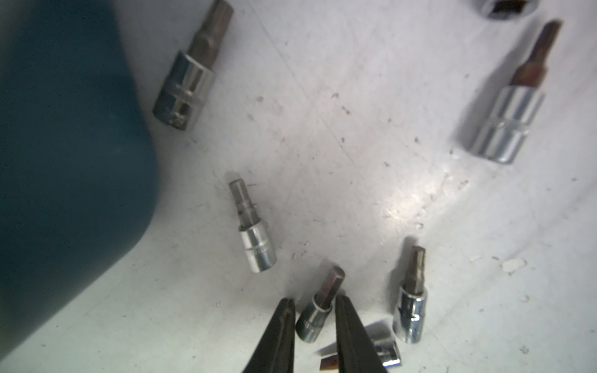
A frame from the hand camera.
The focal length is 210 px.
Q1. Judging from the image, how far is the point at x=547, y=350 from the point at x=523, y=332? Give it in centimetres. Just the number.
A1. 1.7

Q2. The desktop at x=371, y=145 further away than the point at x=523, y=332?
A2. no

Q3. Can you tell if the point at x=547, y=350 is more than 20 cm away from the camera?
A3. no

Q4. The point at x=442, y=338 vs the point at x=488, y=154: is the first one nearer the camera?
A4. no

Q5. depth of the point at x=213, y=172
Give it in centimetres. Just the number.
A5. 7.5

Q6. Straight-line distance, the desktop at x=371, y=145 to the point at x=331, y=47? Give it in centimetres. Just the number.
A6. 3.0

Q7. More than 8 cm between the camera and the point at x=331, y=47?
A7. no

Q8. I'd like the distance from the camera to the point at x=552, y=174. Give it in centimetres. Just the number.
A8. 7.0

